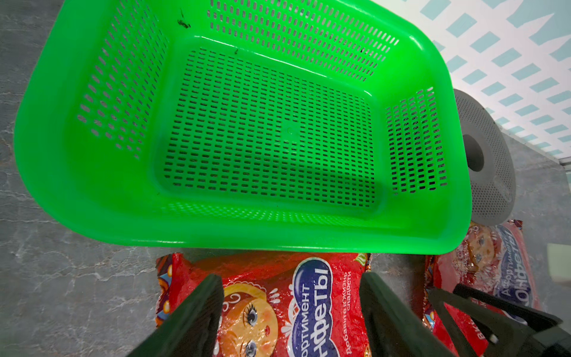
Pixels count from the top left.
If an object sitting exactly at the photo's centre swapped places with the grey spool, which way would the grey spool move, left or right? left
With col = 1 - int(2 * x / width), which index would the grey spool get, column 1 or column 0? column 0
